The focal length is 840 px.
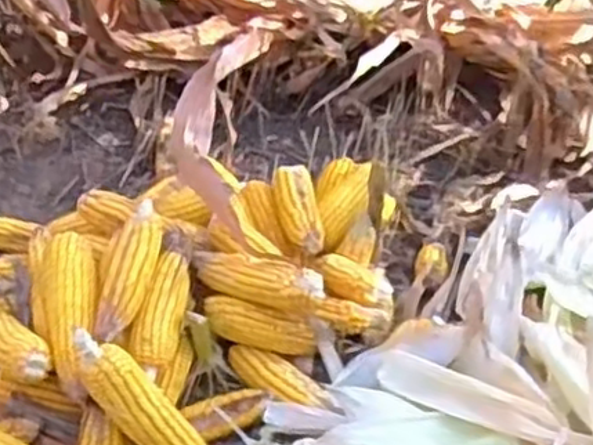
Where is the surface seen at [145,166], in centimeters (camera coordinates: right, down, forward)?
(-23.9, -8.8, 132.6)

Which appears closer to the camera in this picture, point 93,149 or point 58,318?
point 58,318

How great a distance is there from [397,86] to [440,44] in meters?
0.090

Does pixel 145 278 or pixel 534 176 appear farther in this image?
pixel 534 176

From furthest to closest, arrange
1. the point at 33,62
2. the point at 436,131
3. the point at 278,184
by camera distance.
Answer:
the point at 33,62 > the point at 436,131 > the point at 278,184

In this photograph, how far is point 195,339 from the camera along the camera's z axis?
980 mm

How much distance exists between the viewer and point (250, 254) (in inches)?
39.79

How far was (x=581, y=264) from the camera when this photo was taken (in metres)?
1.133

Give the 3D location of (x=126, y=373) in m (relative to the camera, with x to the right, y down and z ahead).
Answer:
(-0.172, 0.153, 0.840)

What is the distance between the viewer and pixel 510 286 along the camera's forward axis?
3.342 ft

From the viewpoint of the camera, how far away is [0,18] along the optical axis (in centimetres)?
163.3

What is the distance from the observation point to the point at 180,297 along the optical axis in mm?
965

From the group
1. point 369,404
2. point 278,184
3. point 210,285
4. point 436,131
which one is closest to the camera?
point 369,404

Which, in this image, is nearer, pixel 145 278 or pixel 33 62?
pixel 145 278

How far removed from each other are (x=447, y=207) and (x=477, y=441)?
53.0 centimetres

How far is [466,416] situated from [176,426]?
0.311 metres

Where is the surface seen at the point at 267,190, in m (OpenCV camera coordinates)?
(-0.040, -0.043, 1.140)

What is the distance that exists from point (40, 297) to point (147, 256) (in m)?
0.137

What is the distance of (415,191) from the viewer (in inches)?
52.35

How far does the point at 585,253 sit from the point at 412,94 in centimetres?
37.5

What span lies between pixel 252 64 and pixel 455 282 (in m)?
0.490

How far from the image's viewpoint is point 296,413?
3.061 ft

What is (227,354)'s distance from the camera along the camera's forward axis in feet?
3.371
